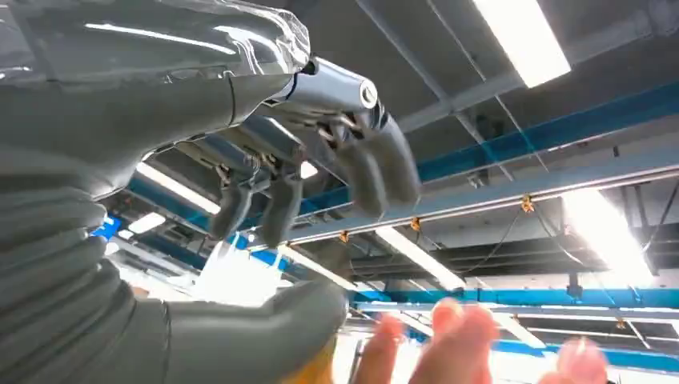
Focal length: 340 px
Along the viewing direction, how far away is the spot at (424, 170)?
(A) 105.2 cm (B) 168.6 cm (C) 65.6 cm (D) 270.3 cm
D
